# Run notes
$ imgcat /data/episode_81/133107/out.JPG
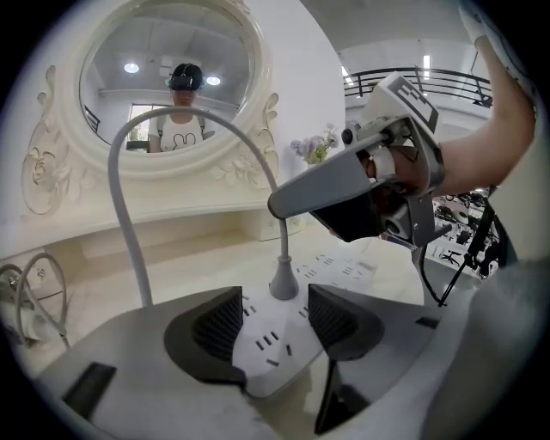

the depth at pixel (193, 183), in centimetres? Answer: 25.6
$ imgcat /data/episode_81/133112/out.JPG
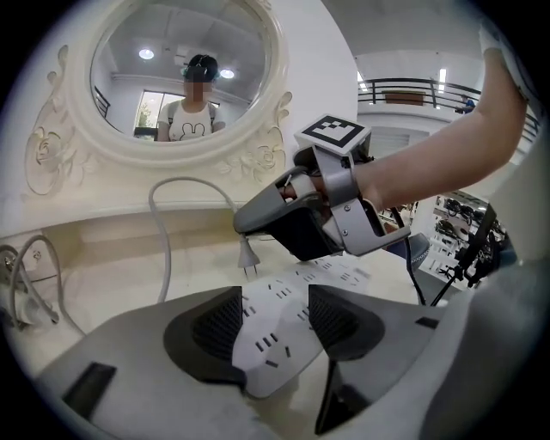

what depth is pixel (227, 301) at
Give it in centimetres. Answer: 7.1
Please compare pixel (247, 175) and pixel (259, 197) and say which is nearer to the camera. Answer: pixel (259, 197)
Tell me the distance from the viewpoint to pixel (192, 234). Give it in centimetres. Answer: 26.0
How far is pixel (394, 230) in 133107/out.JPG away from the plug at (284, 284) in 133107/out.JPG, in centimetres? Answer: 11.9
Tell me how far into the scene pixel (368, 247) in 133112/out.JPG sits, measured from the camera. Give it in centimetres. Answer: 9.5
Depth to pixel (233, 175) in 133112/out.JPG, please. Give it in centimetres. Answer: 30.7
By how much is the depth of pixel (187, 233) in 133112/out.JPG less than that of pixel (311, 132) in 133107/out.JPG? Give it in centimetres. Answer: 25.7
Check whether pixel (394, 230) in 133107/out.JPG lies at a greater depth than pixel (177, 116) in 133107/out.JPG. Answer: no
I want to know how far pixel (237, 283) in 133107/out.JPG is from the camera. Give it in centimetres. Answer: 16.4
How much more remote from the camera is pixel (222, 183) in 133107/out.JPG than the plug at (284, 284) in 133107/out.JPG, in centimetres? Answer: 19.4
